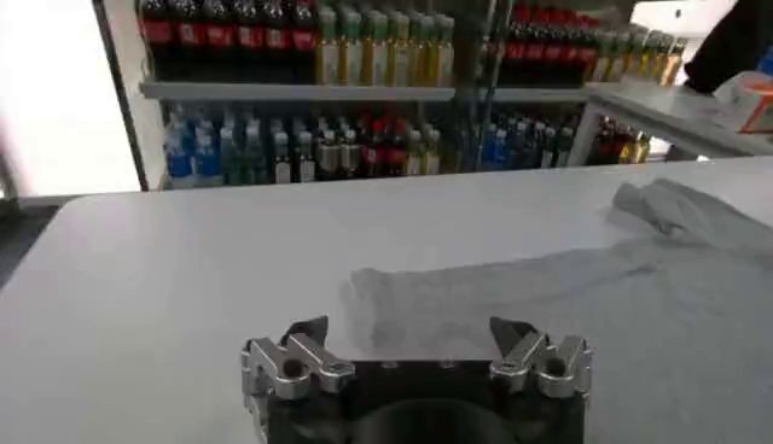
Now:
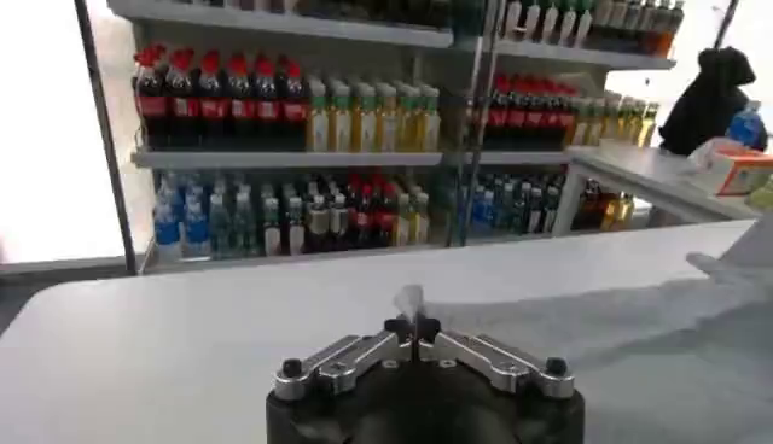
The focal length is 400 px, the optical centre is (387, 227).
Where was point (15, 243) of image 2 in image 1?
[30, 177]
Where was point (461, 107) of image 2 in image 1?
[477, 41]
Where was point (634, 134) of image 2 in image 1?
[658, 71]
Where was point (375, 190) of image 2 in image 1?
[385, 126]
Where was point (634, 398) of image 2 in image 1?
[636, 308]
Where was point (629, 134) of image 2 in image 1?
[653, 71]
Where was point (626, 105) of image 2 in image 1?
[652, 39]
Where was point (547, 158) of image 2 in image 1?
[564, 96]
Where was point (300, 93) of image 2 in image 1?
[309, 20]
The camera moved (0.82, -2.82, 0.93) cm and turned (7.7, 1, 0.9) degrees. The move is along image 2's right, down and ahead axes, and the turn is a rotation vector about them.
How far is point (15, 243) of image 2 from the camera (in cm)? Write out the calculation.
In image 1: (30, 177)
Lens distortion: small
With the camera's turn undone = (30, 177) rotated by (-7.7, -1, -0.9) degrees = (19, 236)
Disparity in y = 236 − 243 = -7 px, too small to triangulate
Depth by eye ≈ 156.6 cm
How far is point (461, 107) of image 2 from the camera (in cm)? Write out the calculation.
In image 1: (477, 41)
Lens distortion: small
With the camera's turn undone = (477, 41) rotated by (-7.7, -1, -0.9) degrees = (463, 102)
Disparity in y = 102 − 107 = -5 px, too small to triangulate
Depth by eye ≈ 121.1 cm
